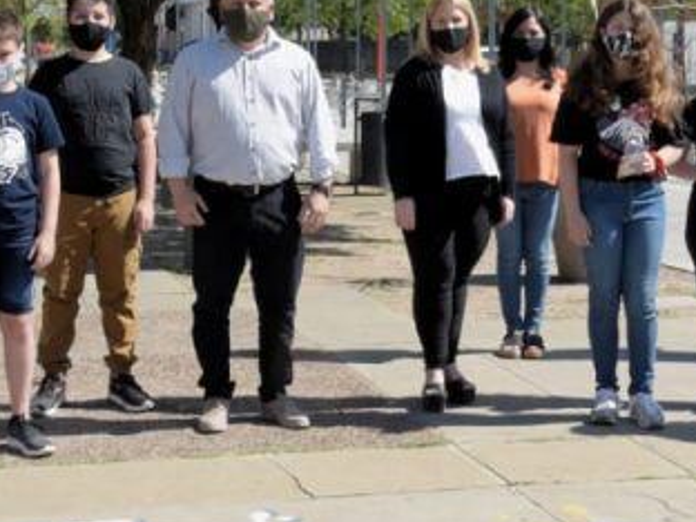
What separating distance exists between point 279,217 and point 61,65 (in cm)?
111

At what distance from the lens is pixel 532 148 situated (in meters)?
9.68

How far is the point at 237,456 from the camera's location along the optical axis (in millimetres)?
7208

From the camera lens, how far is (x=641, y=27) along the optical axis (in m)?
7.68

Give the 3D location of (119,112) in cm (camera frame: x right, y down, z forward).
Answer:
(-95, -61, 776)

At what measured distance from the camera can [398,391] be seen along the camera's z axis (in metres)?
8.57

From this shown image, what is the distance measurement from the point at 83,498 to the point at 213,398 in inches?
49.3

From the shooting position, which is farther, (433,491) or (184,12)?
(184,12)

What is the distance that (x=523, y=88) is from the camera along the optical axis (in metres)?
9.79

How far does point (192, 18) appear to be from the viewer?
5859 cm

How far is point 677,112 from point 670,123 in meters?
0.07

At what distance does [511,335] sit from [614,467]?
2600 mm

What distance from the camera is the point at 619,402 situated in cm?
773

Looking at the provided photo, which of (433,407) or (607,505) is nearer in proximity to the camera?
(607,505)

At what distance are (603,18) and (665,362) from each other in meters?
2.22

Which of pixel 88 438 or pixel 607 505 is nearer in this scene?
pixel 607 505

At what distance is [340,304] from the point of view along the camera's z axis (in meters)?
11.6

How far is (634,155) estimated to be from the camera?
7545 mm

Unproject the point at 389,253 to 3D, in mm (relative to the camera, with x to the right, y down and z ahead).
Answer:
(325, -61, 14646)

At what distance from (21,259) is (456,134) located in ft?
6.56

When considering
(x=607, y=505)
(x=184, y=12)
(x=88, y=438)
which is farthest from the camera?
(x=184, y=12)

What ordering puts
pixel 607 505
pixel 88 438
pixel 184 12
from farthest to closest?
pixel 184 12
pixel 88 438
pixel 607 505

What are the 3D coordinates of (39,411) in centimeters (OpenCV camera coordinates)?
(-127, 62, 774)
